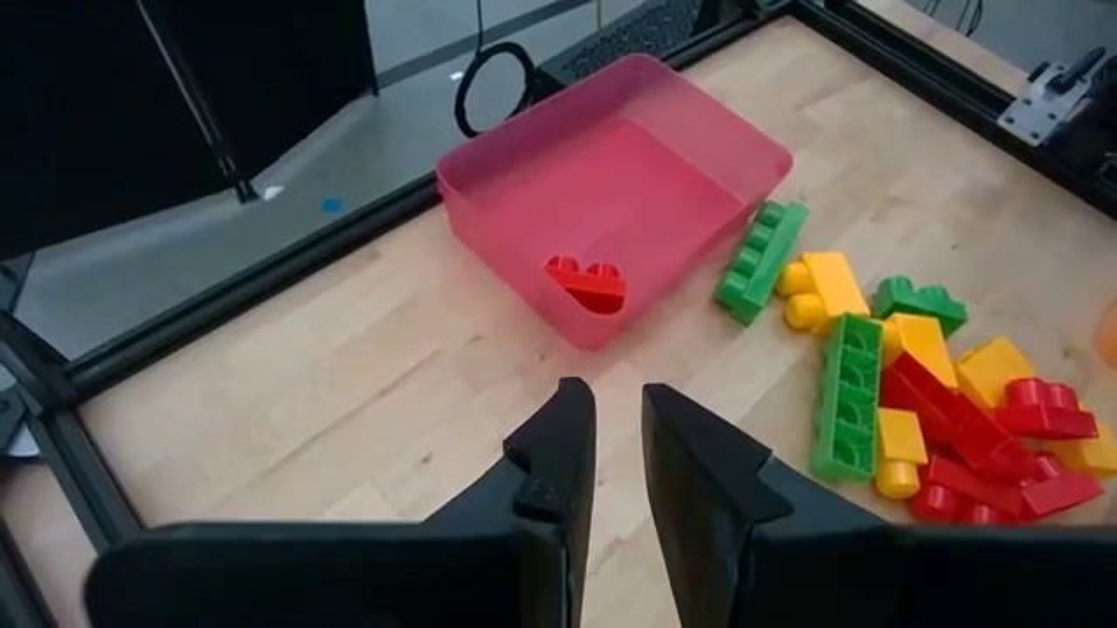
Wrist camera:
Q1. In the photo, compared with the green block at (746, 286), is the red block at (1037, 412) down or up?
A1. Down

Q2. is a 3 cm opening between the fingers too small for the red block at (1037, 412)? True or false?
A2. True

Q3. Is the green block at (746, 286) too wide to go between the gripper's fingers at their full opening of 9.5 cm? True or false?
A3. False

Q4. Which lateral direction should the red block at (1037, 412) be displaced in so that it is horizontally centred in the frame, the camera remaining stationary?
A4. Left

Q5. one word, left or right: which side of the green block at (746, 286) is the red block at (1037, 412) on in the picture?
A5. Right

